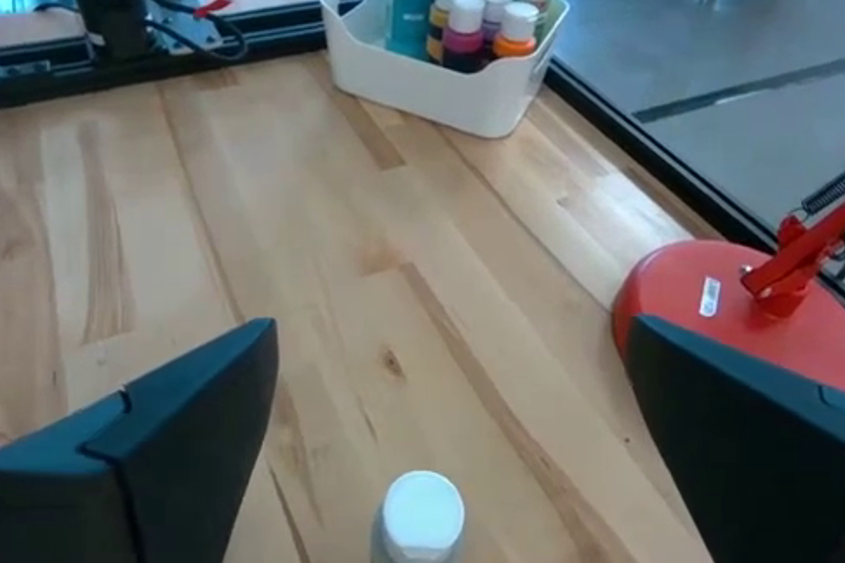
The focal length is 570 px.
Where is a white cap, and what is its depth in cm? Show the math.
Location: (425, 508)
Edge pixels: (381, 518), (463, 518)
Size in the image = 463 - 381 = 82 px
Physical size: about 2.6 cm
Depth = focal length * physical size / size in the image = 570 * 2.6 / 82 = 18.1 cm
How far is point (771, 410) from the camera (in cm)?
7.1
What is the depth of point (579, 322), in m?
0.363
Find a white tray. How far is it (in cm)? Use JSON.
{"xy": [475, 103], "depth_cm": 46.9}
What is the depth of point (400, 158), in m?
0.468
